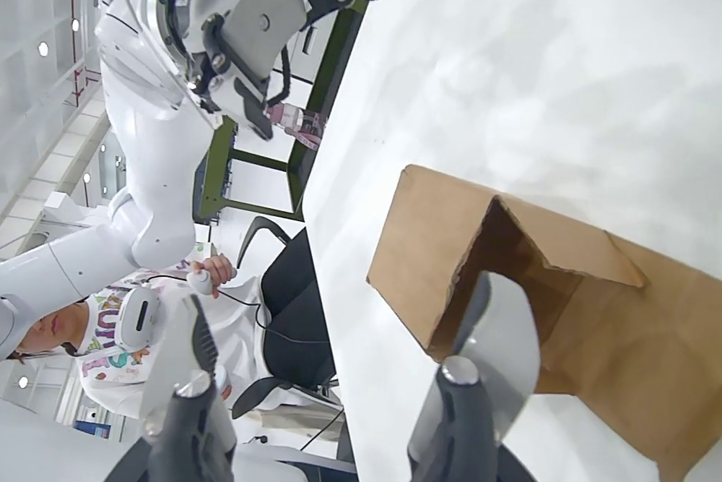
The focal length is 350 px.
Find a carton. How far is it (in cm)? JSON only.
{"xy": [662, 347], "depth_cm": 14.1}
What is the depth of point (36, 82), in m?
5.074
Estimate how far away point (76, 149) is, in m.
5.345
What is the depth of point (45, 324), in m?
0.743
